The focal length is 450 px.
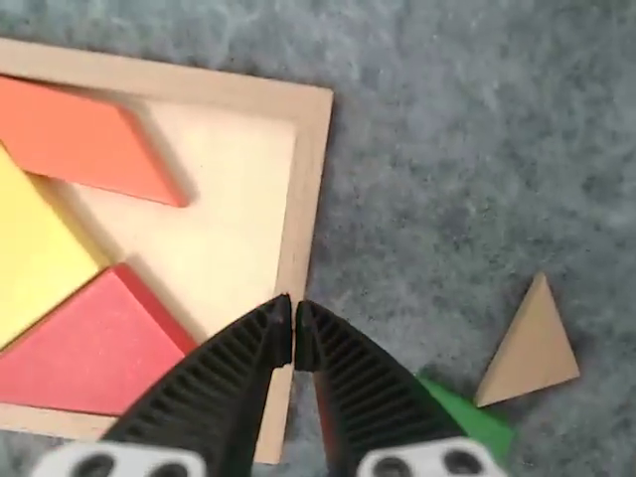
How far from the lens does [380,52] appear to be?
0.141 m

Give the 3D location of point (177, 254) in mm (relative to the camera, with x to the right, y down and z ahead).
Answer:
(-44, 7, 148)

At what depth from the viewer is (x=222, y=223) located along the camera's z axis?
0.480ft

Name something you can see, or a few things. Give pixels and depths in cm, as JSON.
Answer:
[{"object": "red triangle", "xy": [94, 352], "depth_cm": 14.4}, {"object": "tray", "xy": [313, 179], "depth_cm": 13.8}, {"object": "yellow triangle", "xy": [35, 258], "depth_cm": 14.0}, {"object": "tan triangle", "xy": [532, 348], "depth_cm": 14.6}, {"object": "orange parallelogram", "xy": [84, 139], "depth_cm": 13.5}]

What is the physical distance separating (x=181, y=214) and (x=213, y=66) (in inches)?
1.89

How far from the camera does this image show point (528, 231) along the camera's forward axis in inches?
5.82

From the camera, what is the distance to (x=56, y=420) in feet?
0.487

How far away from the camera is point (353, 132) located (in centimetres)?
14.5

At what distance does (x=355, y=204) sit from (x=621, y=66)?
93mm

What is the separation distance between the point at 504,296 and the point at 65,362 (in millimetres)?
144

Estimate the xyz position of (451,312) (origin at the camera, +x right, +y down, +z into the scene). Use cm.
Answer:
(4.7, 2.6, 15.2)

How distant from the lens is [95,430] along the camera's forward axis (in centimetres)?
15.0

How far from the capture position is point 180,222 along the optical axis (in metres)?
0.146

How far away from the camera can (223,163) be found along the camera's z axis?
0.472ft

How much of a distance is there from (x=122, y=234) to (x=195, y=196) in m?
0.027
